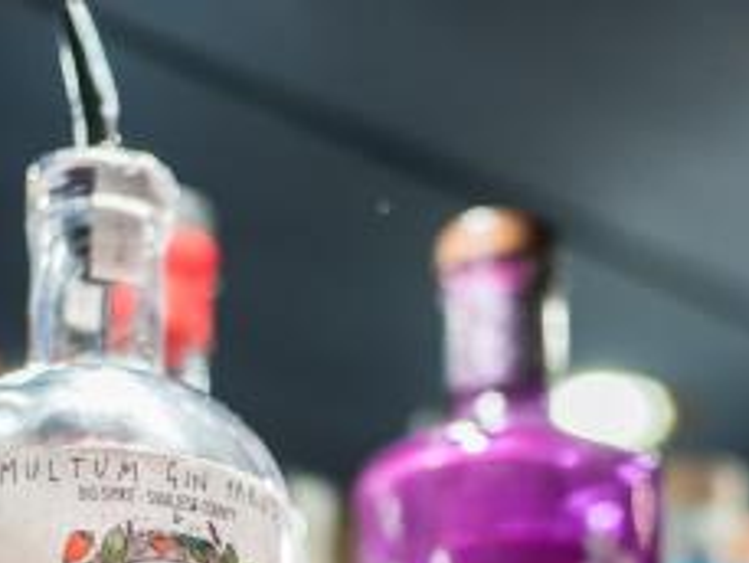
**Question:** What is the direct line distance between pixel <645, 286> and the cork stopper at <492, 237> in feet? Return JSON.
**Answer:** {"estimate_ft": 1.3}

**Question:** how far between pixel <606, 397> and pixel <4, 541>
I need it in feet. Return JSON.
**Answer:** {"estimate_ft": 2.3}

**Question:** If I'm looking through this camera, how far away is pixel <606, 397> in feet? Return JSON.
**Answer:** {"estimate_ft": 5.6}

